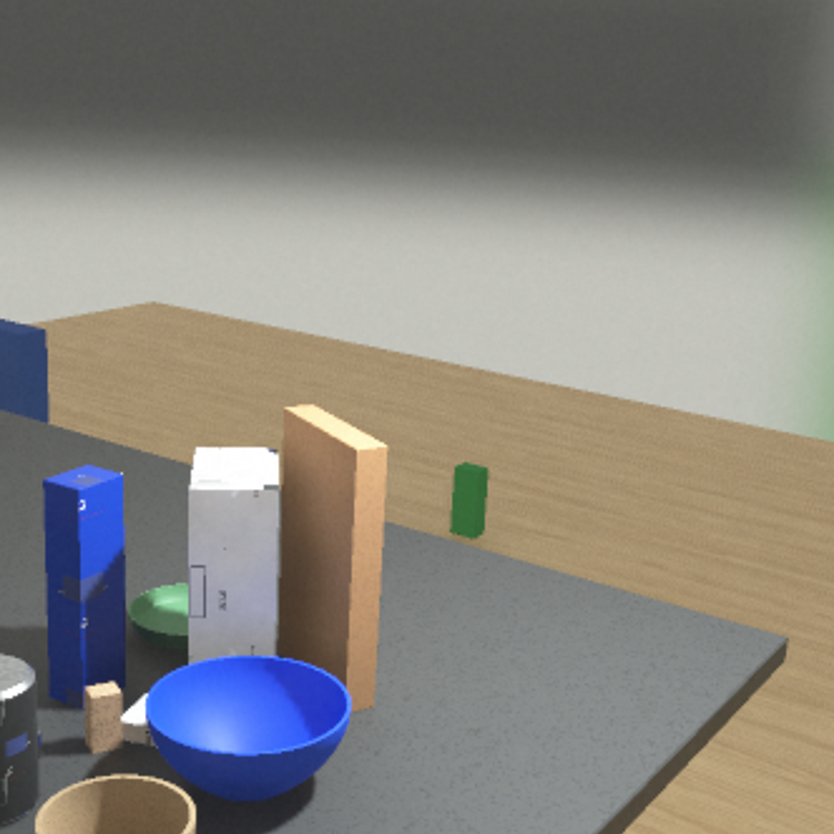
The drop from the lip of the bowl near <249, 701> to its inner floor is 66 millimeters.
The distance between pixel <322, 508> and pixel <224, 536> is 98 millimeters.
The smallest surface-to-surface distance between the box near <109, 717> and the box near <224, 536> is 70 millimeters.
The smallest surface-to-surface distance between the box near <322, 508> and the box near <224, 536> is 9 millimeters.
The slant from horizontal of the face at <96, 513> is 90°.
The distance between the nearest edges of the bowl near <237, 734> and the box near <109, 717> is 35 millimeters.
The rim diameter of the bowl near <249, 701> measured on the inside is 155 millimeters.
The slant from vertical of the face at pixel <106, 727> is 0°.
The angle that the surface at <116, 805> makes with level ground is 83°.
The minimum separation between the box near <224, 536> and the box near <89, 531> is 58 millimeters.
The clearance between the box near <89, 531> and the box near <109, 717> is 54 millimeters.
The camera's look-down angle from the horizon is 16°.
